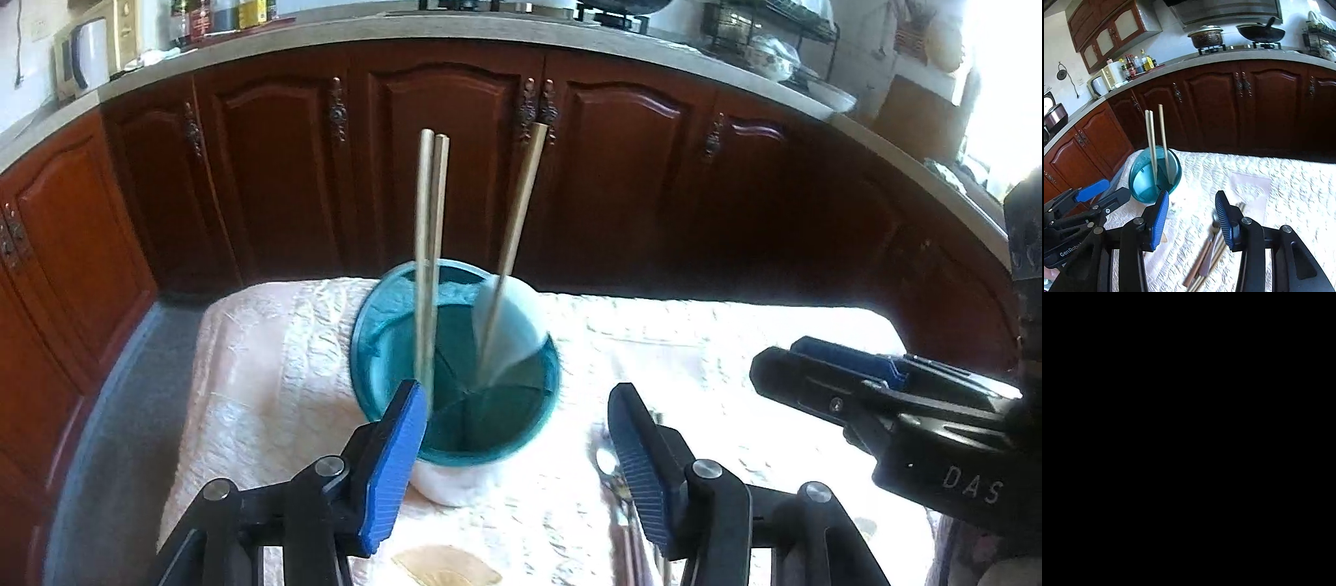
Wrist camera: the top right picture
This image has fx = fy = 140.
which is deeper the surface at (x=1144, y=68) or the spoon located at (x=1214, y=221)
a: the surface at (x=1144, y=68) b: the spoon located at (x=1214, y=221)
a
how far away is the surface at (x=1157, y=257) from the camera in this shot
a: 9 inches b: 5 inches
a
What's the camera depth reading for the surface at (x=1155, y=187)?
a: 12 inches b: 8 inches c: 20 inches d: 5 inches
a
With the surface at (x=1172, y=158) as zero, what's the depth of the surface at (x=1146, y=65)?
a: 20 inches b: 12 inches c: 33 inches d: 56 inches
c
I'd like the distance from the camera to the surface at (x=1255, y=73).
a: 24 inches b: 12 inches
a
